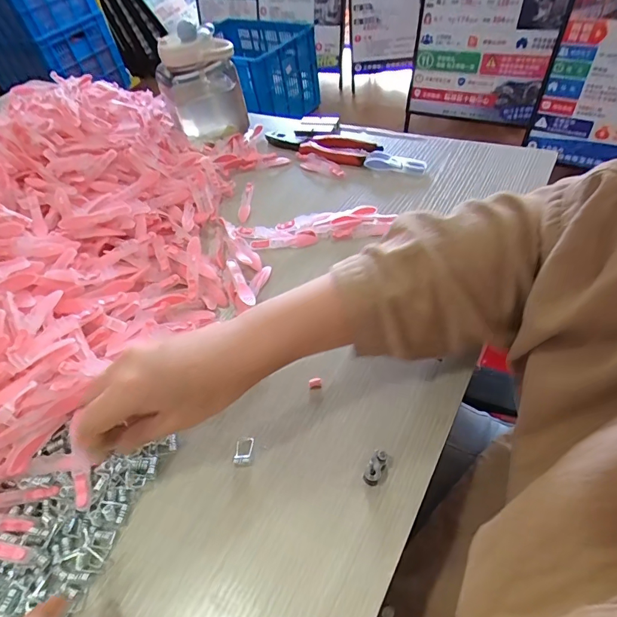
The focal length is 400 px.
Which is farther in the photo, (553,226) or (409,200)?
(409,200)

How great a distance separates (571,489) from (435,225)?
17.5cm

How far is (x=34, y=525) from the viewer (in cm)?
30.1

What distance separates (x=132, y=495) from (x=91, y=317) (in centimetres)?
17.1

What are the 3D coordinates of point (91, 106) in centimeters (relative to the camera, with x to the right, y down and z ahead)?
(-33.0, -30.7, 61.2)

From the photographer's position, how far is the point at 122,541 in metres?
0.30

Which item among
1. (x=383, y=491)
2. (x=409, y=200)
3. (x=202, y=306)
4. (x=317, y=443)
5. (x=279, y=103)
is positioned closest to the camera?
(x=383, y=491)

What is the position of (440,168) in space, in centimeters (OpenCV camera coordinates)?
(17.3, -18.3, 52.9)

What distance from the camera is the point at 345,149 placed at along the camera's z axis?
58.5 cm

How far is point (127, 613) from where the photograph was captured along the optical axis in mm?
269

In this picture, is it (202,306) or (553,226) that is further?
(202,306)

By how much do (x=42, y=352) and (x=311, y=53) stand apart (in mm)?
2467

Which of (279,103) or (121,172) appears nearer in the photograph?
(121,172)

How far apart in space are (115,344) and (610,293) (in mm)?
376

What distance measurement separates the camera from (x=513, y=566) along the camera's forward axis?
0.21 metres

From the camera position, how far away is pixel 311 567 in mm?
269

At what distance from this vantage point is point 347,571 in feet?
0.87

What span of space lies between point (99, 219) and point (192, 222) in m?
0.11

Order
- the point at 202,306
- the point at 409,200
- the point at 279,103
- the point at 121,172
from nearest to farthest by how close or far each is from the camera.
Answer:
the point at 202,306 → the point at 409,200 → the point at 121,172 → the point at 279,103

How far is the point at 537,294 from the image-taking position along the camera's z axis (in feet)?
0.82

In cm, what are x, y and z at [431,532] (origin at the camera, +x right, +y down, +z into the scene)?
(10.8, 19.7, 35.6)

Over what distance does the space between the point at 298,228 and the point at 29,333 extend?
299 mm

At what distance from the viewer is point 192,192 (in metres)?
0.55
